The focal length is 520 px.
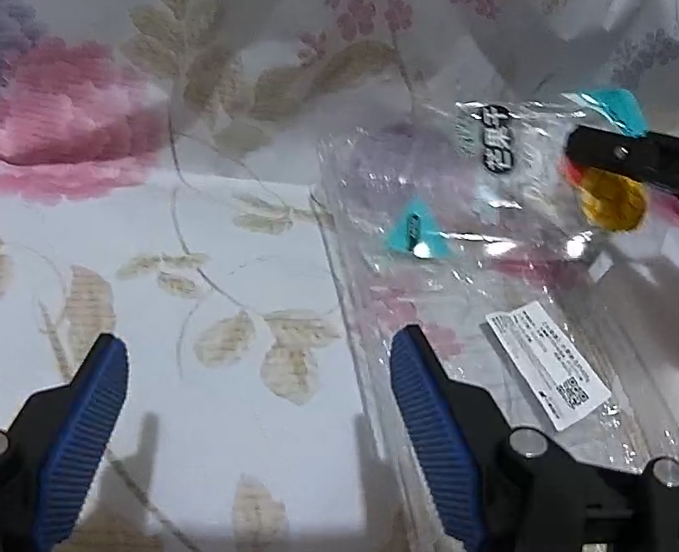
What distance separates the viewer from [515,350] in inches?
8.85

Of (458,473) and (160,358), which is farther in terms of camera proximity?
(160,358)

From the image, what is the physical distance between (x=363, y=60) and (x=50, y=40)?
6.32 inches

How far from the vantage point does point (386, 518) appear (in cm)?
15.8

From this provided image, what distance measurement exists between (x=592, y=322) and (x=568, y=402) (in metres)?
0.064

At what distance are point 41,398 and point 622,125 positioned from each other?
0.278 m

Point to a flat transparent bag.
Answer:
[496,373]

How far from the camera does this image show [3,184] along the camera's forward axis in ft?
0.717

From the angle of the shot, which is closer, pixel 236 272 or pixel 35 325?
pixel 35 325

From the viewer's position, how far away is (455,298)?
0.238m

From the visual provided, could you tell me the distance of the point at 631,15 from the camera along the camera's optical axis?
0.846 ft

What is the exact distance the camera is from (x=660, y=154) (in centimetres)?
17.4

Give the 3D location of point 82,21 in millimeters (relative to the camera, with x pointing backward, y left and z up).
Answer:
(-198, 117, 117)

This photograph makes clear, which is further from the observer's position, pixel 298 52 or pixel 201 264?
pixel 298 52

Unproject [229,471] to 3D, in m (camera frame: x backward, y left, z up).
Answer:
(-0.158, 0.033, -0.064)

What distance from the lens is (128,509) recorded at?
141mm

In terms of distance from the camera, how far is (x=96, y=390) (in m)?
0.092

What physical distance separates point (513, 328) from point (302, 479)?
12.5 centimetres
